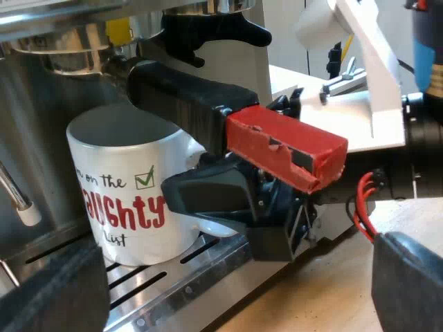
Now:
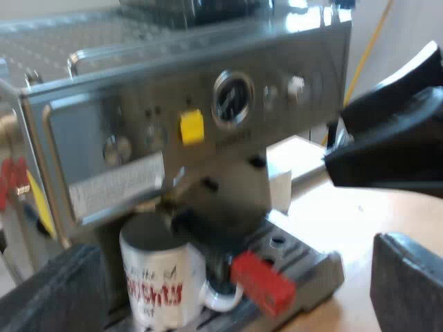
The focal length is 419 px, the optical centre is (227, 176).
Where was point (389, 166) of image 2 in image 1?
out of view
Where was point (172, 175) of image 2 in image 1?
out of view
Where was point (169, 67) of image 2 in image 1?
out of view
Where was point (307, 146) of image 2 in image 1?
[308, 78]
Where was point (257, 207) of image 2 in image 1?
hidden
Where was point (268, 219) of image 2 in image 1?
hidden
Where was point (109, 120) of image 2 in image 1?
out of view
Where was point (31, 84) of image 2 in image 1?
out of view
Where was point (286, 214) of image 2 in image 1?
hidden
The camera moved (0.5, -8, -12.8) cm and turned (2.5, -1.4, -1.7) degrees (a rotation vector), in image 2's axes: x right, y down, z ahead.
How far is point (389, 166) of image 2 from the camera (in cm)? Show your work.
In image 1: out of view, so can't triangulate
Depth ≈ 22.6 cm
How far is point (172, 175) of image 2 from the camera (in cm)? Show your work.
In image 1: out of view, so can't triangulate
Depth ≈ 32.6 cm
